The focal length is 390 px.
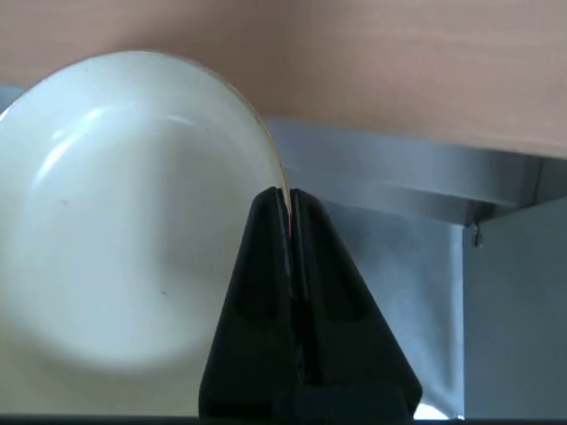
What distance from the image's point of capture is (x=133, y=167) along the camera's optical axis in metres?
0.170

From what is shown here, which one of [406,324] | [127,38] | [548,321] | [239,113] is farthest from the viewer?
[406,324]

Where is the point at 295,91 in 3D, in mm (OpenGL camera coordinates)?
(6, 59, -191)

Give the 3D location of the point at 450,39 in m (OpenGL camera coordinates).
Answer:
(0.076, 0.079, -0.181)

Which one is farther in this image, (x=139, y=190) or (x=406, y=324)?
(x=406, y=324)

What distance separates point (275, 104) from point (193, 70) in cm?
5.5

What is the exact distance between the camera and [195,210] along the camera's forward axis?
0.539ft

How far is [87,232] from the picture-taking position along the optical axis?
17.0 cm

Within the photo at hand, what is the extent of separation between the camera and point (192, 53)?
205 millimetres

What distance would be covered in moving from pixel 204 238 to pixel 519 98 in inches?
5.77

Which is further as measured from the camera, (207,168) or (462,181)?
(462,181)

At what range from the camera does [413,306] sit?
2.908 ft

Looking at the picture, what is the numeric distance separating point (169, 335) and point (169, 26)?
0.163 metres

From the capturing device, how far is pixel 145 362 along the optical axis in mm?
158

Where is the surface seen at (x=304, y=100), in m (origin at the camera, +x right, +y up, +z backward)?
(0.010, 0.055, -0.189)

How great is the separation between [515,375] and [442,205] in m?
0.406

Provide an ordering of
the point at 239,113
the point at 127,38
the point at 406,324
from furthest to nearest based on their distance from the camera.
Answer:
1. the point at 406,324
2. the point at 127,38
3. the point at 239,113

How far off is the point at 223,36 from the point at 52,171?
0.359 feet

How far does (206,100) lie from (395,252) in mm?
815

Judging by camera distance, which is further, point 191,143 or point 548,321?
point 548,321

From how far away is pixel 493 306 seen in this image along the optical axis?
488mm

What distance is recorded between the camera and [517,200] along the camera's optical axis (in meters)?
0.426

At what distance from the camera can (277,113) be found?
191 mm
